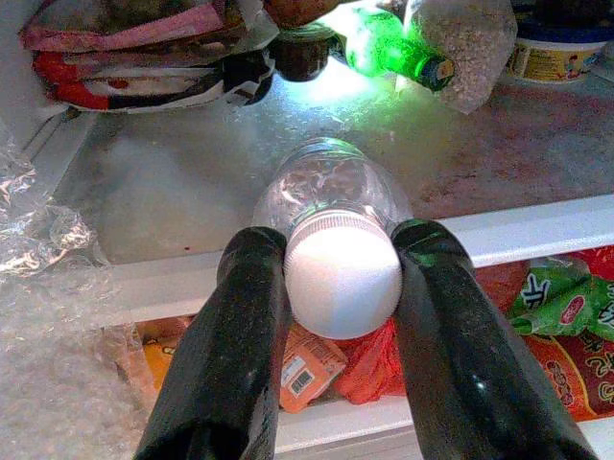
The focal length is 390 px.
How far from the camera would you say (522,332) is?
316 mm

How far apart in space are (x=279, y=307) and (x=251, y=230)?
24 millimetres

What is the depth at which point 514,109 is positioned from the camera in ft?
1.185

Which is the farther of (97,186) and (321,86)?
(321,86)

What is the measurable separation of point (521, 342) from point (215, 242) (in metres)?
0.188

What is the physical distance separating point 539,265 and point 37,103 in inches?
17.27

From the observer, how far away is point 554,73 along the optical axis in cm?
40.4

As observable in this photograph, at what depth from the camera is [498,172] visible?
0.281 meters

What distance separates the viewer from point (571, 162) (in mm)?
290

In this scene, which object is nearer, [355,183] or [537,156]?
[355,183]

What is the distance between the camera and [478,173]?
0.281 m

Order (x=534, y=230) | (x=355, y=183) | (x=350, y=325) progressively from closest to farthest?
(x=350, y=325), (x=355, y=183), (x=534, y=230)

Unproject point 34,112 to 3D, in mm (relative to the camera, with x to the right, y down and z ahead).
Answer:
(-217, -91, 307)

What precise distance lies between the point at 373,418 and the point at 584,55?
16.21 inches

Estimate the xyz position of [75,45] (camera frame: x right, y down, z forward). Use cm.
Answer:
(-19.0, -14.8, 31.6)

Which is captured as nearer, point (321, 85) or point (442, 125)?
point (442, 125)

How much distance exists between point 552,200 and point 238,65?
271 millimetres

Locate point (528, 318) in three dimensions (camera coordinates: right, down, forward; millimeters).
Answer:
(173, 72, 312)

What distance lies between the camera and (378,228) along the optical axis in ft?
0.297

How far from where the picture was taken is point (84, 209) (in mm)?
260

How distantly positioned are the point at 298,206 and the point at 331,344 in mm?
265

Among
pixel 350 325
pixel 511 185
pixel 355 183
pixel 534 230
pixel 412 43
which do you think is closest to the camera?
pixel 350 325

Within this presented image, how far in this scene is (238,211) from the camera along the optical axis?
0.831 ft
